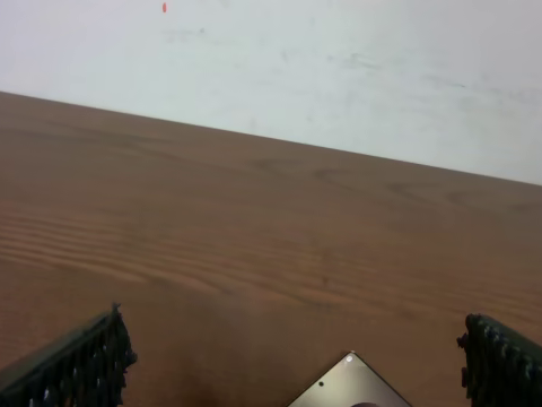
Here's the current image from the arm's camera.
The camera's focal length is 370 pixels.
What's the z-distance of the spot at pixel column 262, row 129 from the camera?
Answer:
About 59.8 cm
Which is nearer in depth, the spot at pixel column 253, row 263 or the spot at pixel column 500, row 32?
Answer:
The spot at pixel column 253, row 263
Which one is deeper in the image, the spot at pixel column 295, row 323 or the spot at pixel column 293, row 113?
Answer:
The spot at pixel column 293, row 113
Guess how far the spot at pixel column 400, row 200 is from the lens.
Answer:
About 49.2 cm
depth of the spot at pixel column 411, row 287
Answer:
About 34.9 cm
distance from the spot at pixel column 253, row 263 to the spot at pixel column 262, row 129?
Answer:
About 30.2 cm
